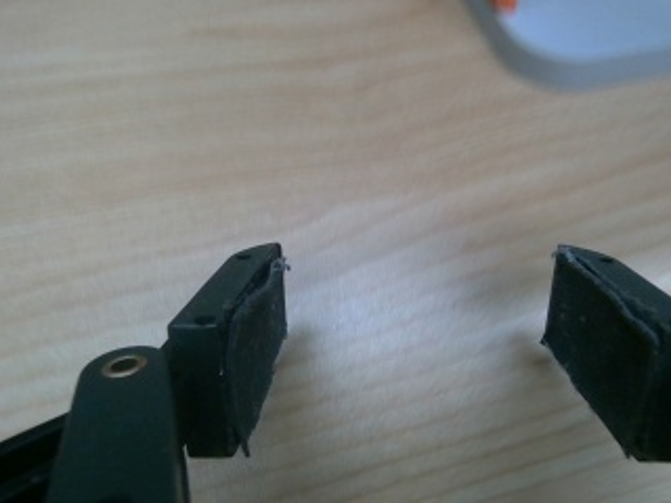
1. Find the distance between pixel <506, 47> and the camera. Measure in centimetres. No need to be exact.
about 15 cm
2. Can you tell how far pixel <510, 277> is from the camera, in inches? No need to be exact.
about 5 in
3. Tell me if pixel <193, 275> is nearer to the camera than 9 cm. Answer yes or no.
no
